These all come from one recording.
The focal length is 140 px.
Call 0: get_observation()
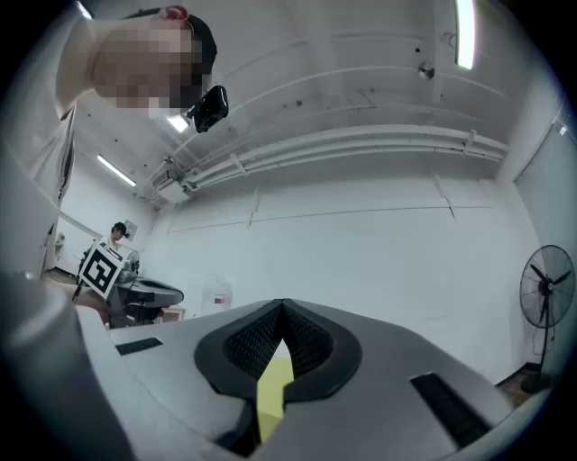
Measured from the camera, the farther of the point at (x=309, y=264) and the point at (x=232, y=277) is the point at (x=232, y=277).
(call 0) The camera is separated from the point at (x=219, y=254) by 1.73 m.
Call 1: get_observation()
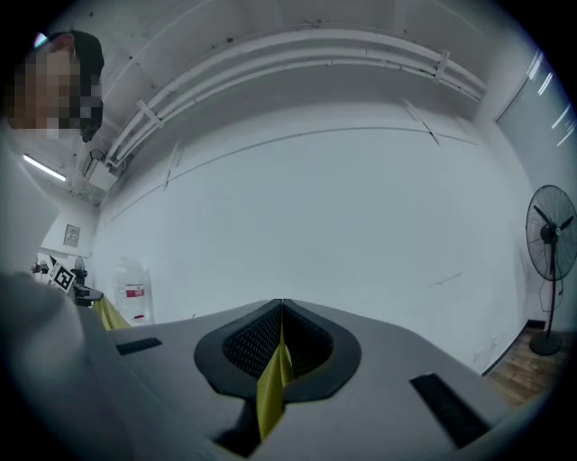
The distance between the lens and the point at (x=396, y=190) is 0.63 m.
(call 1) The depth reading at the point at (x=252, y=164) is 0.86 m.
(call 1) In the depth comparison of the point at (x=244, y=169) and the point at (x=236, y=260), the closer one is the point at (x=236, y=260).
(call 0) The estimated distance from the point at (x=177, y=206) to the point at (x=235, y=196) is 2.20 m.
